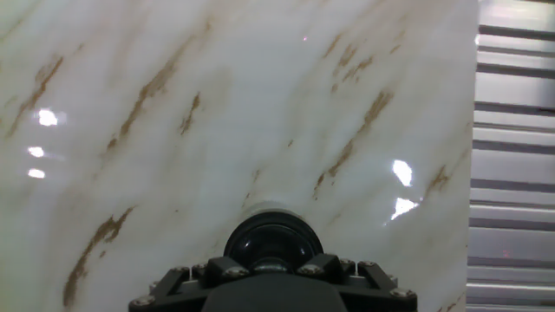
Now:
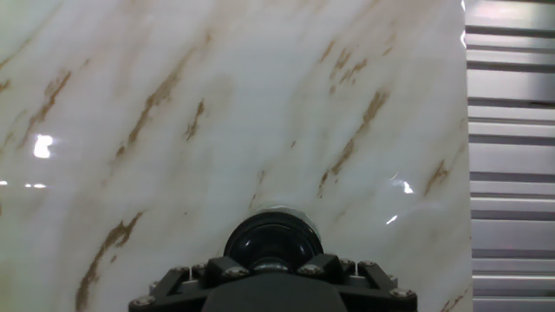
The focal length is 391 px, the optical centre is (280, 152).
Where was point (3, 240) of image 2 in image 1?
out of view
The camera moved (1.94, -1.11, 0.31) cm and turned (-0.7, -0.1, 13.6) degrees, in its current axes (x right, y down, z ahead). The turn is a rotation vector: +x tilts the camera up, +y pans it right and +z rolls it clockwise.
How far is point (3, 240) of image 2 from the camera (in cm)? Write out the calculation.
Same point in image 1: out of view, so can't triangulate
Estimated depth ≈ 37.1 cm
